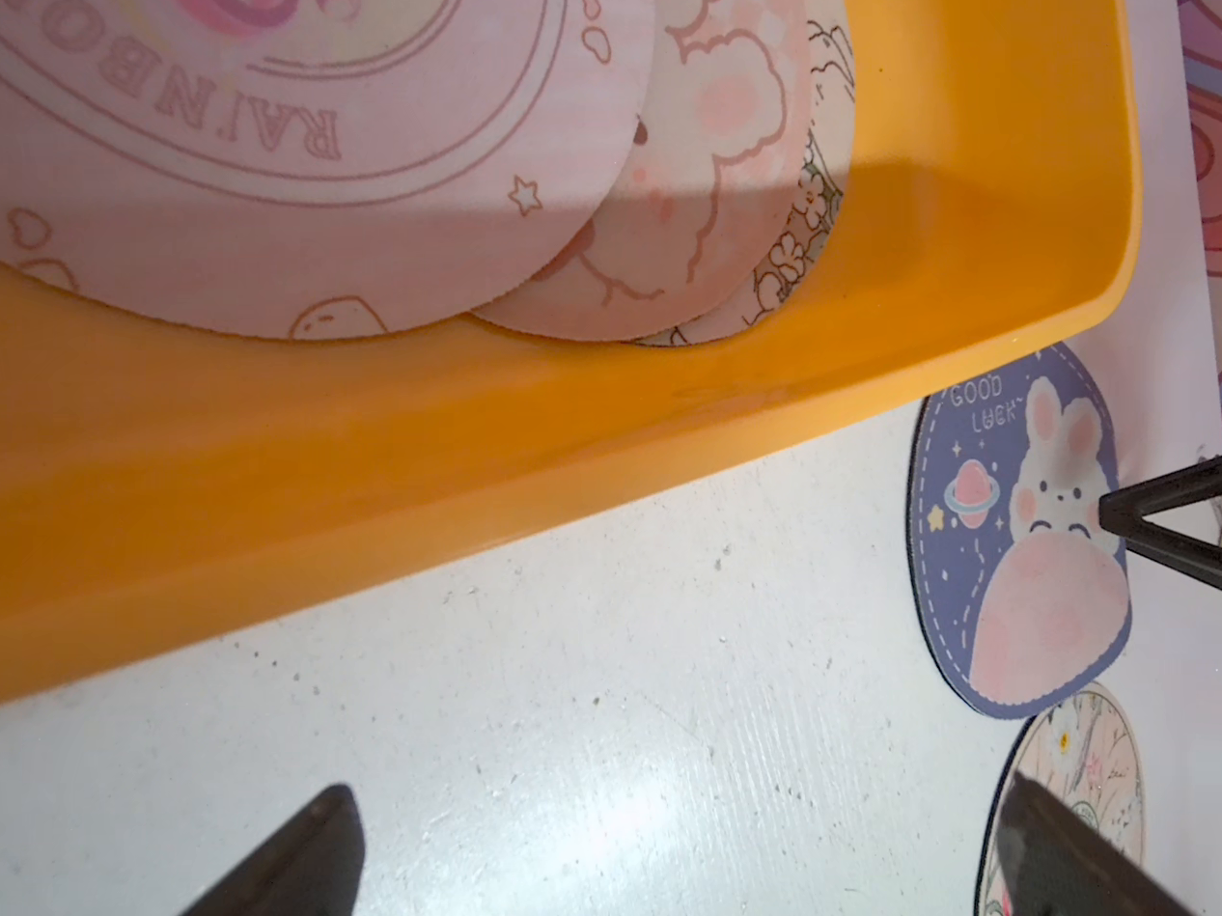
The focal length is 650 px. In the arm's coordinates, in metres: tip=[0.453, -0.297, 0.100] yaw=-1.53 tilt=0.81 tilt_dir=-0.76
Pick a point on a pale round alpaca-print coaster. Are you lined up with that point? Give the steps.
Pale round alpaca-print coaster: at (300, 101)
Going straight down, the gripper lands at: (478, 696)
Offset right in the picture ~ -0.042 m
Offset up in the picture ~ 0.120 m
Picture right, in the arm's axes = (cos(yaw), sin(yaw)) = (cos(-1.53), sin(-1.53)) = (0.041, -0.999)
Picture up, in the arm's axes = (-sin(yaw), cos(yaw)) = (0.999, 0.041)
Move = offset right * picture right + offset up * picture up = -0.042 * (0.041, -0.999) + 0.120 * (0.999, 0.041) = (0.118, 0.047) m
New position = tip + move = (0.453, -0.297) + (0.118, 0.047) = (0.571, -0.250) m
Distance to move = sqrt(0.118**2 + 0.047**2) = 0.127 m
Lined up (within 0.02 m)? 0.127 >= 0.02, so no
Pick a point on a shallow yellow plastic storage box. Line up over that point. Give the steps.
Shallow yellow plastic storage box: at (49, 484)
Going straight down, the gripper lands at: (478, 696)
Offset right in the picture ~ -0.077 m
Offset up in the picture ~ 0.048 m
Picture right, in the arm's axes = (cos(yaw), sin(yaw)) = (cos(-1.53), sin(-1.53)) = (0.041, -0.999)
Picture up, in the arm's axes = (-sin(yaw), cos(yaw)) = (0.999, 0.041)
Move = offset right * picture right + offset up * picture up = -0.077 * (0.041, -0.999) + 0.048 * (0.999, 0.041) = (0.045, 0.079) m
New position = tip + move = (0.453, -0.297) + (0.045, 0.079) = (0.498, -0.218) m
Distance to move = sqrt(0.045**2 + 0.079**2) = 0.091 m
Lined up before moving (within 0.02 m)? 0.091 >= 0.02, so no
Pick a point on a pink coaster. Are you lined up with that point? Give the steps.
Pink coaster: at (770, 283)
Going straight down, the gripper lands at: (478, 696)
Offset right in the picture ~ 0.091 m
Offset up in the picture ~ 0.109 m
Picture right, in the arm's axes = (cos(yaw), sin(yaw)) = (cos(-1.53), sin(-1.53)) = (0.041, -0.999)
Picture up, in the arm's axes = (-sin(yaw), cos(yaw)) = (0.999, 0.041)
Move = offset right * picture right + offset up * picture up = 0.091 * (0.041, -0.999) + 0.109 * (0.999, 0.041) = (0.113, -0.086) m
New position = tip + move = (0.453, -0.297) + (0.113, -0.086) = (0.566, -0.383) m
Distance to move = sqrt(0.113**2 + (-0.086)**2) = 0.142 m
Lined up (within 0.02 m)? 0.142 >= 0.02, so no
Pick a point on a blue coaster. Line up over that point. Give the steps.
Blue coaster: at (1014, 556)
Going straight down, the gripper lands at: (478, 696)
Offset right in the picture ~ 0.255 m
Offset up in the picture ~ 0.019 m
Picture right, in the arm's axes = (cos(yaw), sin(yaw)) = (cos(-1.53), sin(-1.53)) = (0.041, -0.999)
Picture up, in the arm's axes = (-sin(yaw), cos(yaw)) = (0.999, 0.041)
Move = offset right * picture right + offset up * picture up = 0.255 * (0.041, -0.999) + 0.019 * (0.999, 0.041) = (0.029, -0.254) m
New position = tip + move = (0.453, -0.297) + (0.029, -0.254) = (0.482, -0.551) m
Distance to move = sqrt(0.029**2 + (-0.254)**2) = 0.256 m
Lined up before moving (within 0.02 m)? 0.256 >= 0.02, so no
